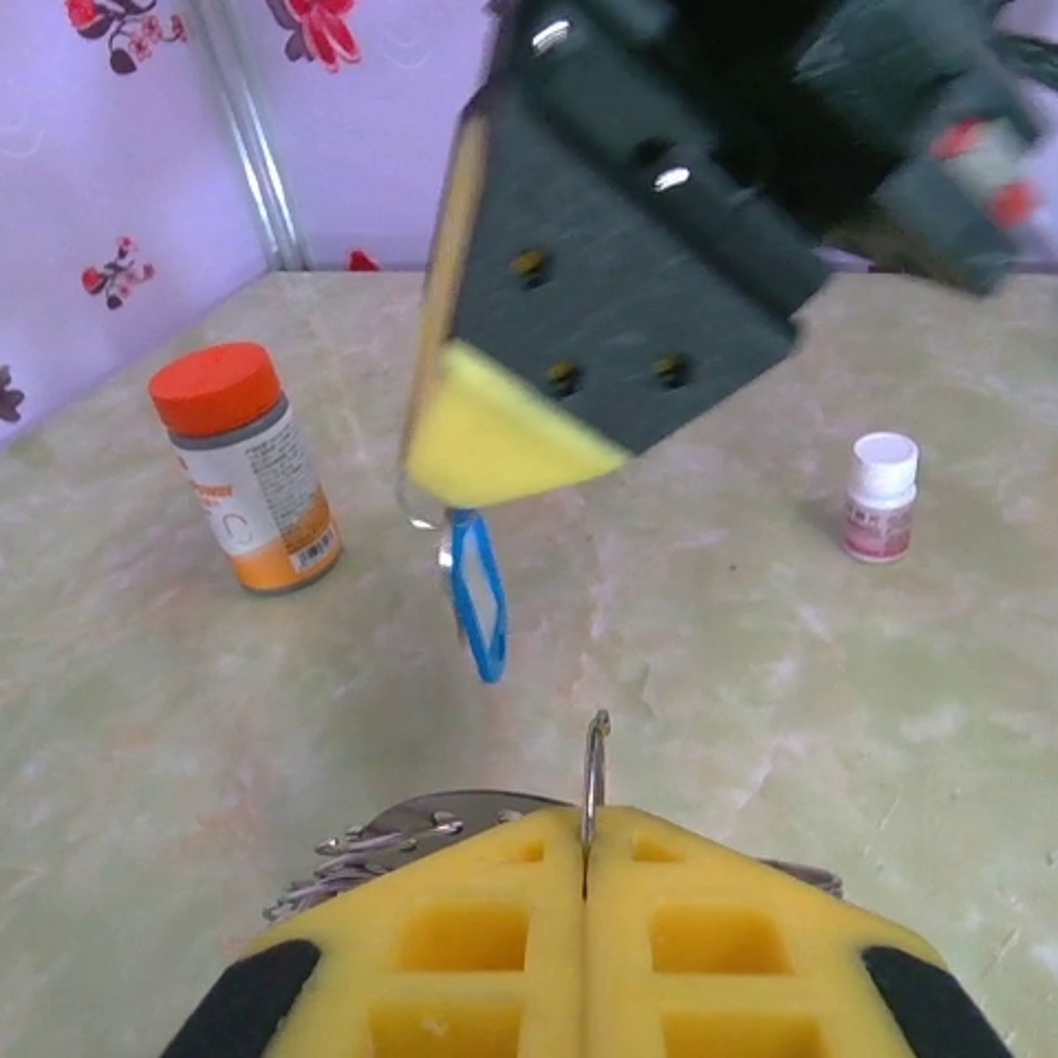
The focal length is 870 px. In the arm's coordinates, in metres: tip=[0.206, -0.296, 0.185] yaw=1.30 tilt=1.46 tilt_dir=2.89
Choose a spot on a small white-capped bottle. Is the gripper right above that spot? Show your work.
Small white-capped bottle: at (880, 497)
Spot straight below the gripper: below the picture
Gap right in the picture ≈ 0.101 m
Gap up in the picture ≈ 0.240 m
Picture right, in the arm's axes = (cos(yaw), sin(yaw)) = (cos(1.30), sin(1.30)) = (0.267, 0.964)
Picture up, in the arm's axes = (-sin(yaw), cos(yaw)) = (-0.964, 0.267)
Move = gap right × picture right + gap up × picture up = 0.101 × (0.267, 0.964) + 0.240 × (-0.964, 0.267) = (-0.204, 0.161) m
Target = tip + move = (0.206, -0.296) + (-0.204, 0.161) = (0.002, -0.135) m
Distance to move = √((-0.204)² + 0.161²) = 0.260 m
Lined up (within 0.02 m)? 0.260 ≥ 0.02, so no
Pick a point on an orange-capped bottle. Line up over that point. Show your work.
Orange-capped bottle: at (219, 397)
Spot straight below the gripper: below the picture
Gap right in the picture ≈ -0.164 m
Gap up in the picture ≈ 0.258 m
Picture right, in the arm's axes = (cos(yaw), sin(yaw)) = (cos(1.30), sin(1.30)) = (0.267, 0.964)
Picture up, in the arm's axes = (-sin(yaw), cos(yaw)) = (-0.964, 0.267)
Move = gap right × picture right + gap up × picture up = -0.164 × (0.267, 0.964) + 0.258 × (-0.964, 0.267) = (-0.292, -0.089) m
Target = tip + move = (0.206, -0.296) + (-0.292, -0.089) = (-0.086, -0.385) m
Distance to move = √((-0.292)² + (-0.089)²) = 0.305 m
Lined up to begin with (within 0.02 m)? 0.305 ≥ 0.02, so no
